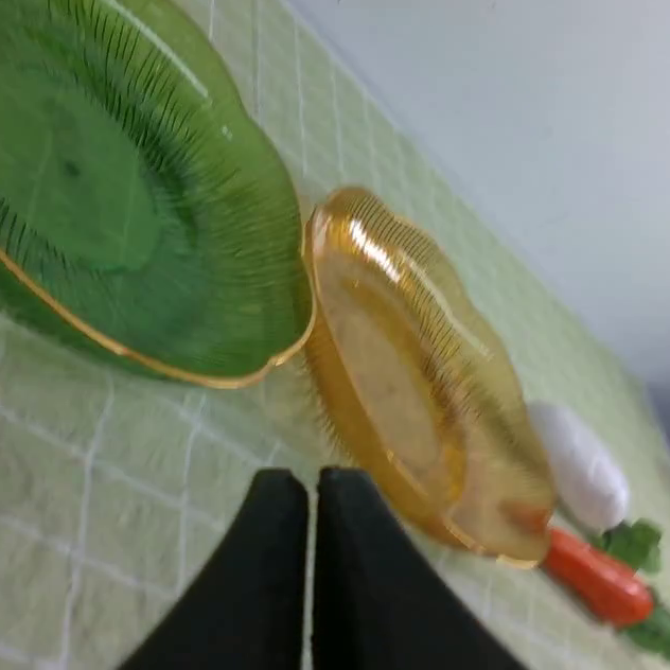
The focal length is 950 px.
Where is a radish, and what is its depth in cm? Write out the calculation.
Pixel: (592, 480)
Edge pixels: (560, 406), (609, 528)
Size in pixels = sqrt((609 - 560)^2 + (528 - 406)^2) = 131 px
True size ≈ 10.0 cm
Distance = focal length * true size / size in pixels = 950 * 10.0 / 131 = 72.5 cm
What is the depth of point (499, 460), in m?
0.634
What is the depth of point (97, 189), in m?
0.429
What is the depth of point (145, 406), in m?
0.384
